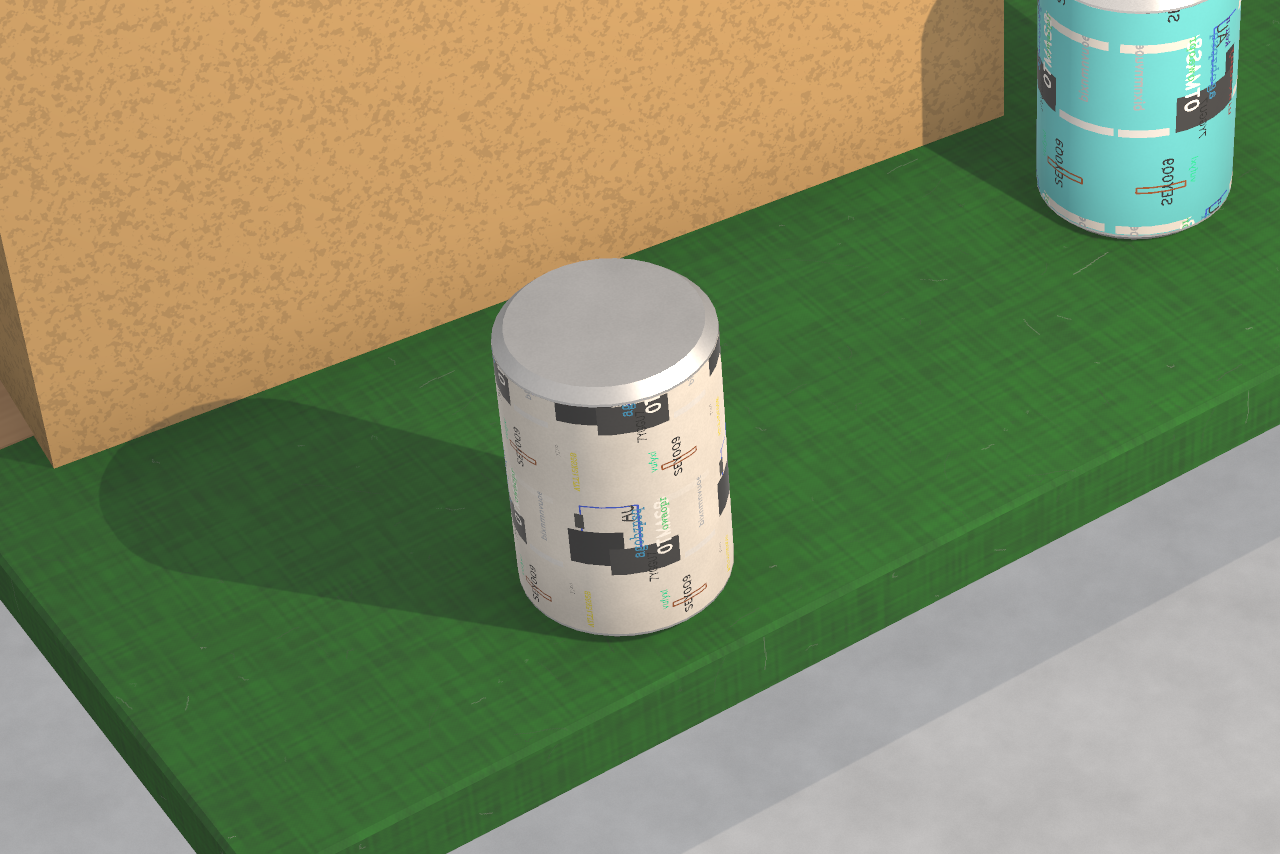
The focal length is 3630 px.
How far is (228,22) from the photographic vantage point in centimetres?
123.1

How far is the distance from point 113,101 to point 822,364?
27.7cm

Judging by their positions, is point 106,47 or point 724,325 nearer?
point 106,47

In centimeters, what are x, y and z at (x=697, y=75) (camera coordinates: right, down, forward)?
(2.1, -13.0, 134.4)

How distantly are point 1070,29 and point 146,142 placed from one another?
335 mm

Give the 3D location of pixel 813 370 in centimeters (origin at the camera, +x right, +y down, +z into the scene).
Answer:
(6.3, -2.1, 132.0)

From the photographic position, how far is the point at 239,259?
1.292 m

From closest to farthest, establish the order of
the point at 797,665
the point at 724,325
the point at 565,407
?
the point at 565,407 → the point at 797,665 → the point at 724,325

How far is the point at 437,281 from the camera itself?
1341 millimetres

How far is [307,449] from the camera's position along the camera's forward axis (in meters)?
1.305

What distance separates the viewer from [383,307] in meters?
1.336

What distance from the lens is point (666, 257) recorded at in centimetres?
137.6

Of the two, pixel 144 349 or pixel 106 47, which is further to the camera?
pixel 144 349

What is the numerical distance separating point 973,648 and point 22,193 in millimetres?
1183

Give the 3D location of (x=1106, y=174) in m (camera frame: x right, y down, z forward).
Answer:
(0.173, -0.094, 1.344)

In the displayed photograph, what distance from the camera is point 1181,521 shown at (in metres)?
2.391

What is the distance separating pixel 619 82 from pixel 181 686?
281mm

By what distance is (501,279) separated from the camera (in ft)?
4.448

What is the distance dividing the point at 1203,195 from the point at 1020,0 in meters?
0.169

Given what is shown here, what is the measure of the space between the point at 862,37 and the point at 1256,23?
0.627 ft

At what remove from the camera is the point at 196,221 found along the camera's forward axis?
1273 mm

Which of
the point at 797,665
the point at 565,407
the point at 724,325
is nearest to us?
the point at 565,407

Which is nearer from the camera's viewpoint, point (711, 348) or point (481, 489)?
point (711, 348)
